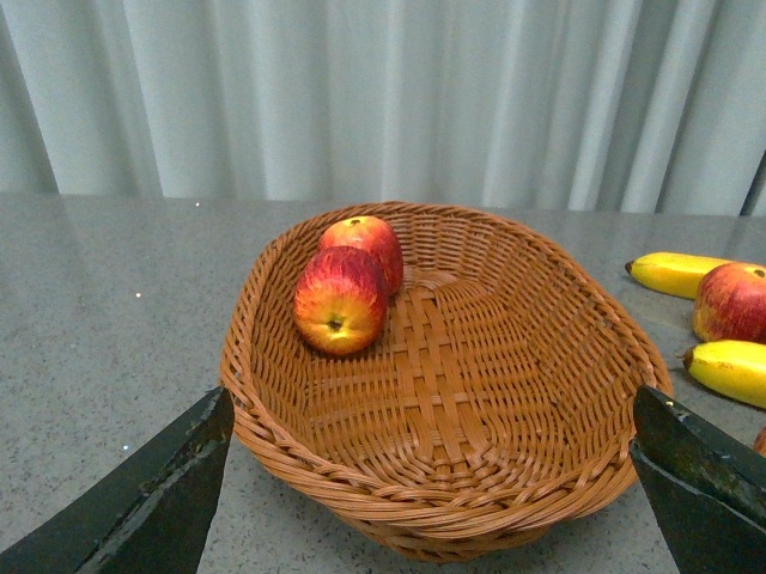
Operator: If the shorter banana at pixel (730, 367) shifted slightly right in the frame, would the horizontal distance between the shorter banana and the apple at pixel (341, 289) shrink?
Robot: no
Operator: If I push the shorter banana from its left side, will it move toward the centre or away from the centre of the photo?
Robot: away from the centre
